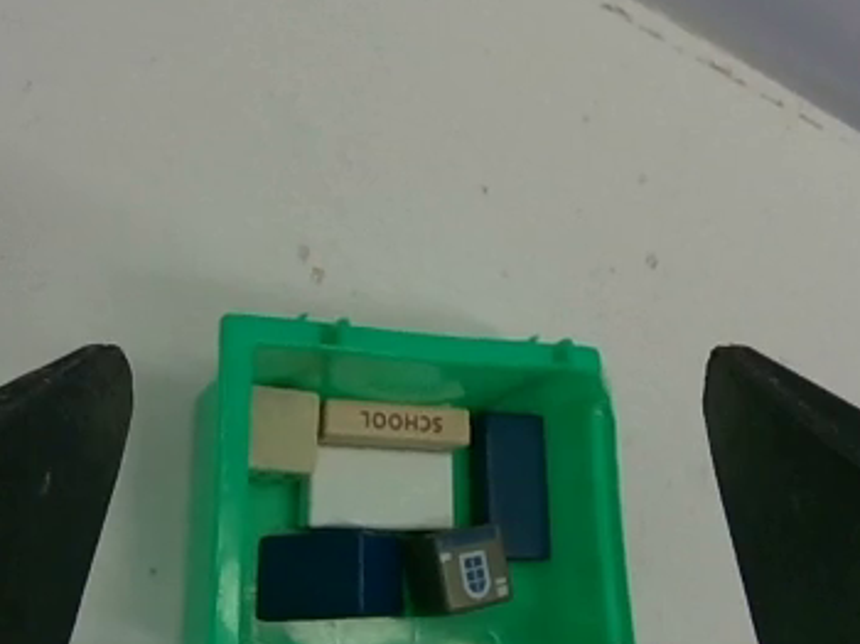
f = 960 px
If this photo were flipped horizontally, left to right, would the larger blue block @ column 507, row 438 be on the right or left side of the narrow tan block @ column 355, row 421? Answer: left
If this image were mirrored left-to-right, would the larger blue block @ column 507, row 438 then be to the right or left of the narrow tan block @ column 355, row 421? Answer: left
